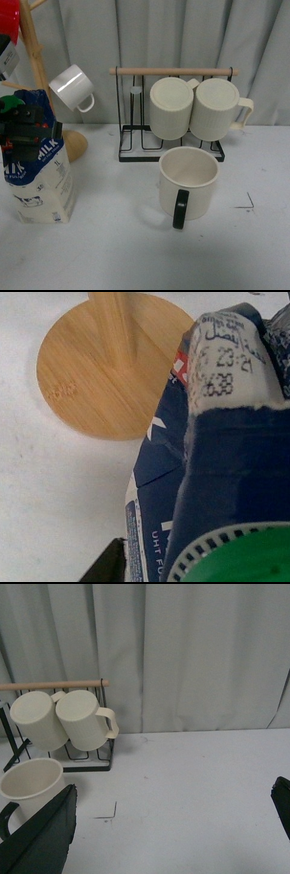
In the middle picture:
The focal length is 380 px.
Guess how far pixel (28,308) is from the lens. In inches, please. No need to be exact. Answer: 13
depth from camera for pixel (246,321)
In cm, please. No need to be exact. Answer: 6
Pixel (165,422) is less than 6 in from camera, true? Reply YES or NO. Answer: YES
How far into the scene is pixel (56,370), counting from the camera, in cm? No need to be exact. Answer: 28
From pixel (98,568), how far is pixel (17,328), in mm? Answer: 281
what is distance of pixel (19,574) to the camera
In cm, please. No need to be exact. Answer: 24
